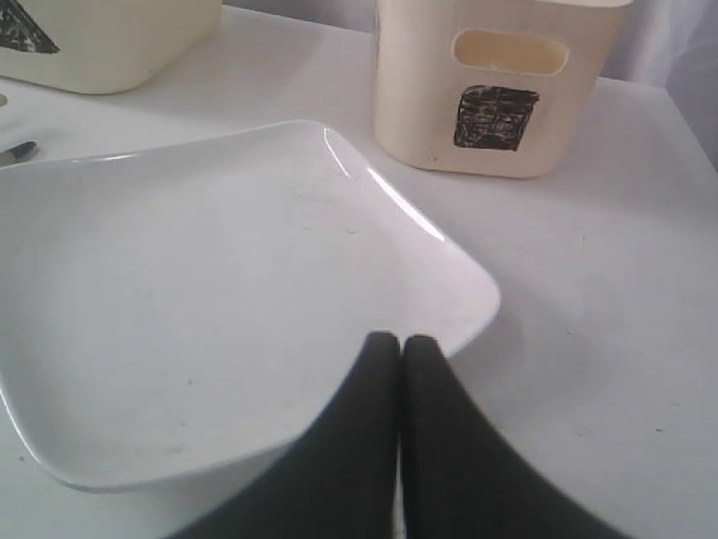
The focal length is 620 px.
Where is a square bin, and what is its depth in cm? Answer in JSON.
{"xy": [424, 99], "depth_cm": 44.6}
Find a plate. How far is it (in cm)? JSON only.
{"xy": [191, 298], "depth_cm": 35.2}
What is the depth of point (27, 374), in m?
0.298
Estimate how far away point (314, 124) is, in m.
0.495
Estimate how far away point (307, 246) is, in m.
0.401
